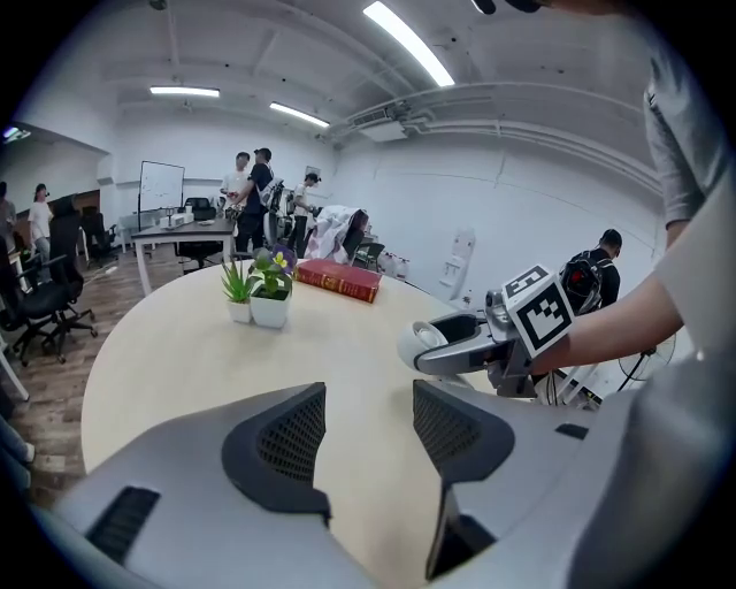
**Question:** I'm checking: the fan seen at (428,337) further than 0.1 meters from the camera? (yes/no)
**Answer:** Yes.

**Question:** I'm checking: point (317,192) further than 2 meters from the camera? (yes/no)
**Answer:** Yes.

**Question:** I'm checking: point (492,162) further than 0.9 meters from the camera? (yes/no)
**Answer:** Yes.

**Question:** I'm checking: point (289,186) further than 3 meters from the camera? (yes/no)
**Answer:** Yes.

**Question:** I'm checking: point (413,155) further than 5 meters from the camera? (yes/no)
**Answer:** No.

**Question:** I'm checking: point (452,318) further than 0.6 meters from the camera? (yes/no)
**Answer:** No.

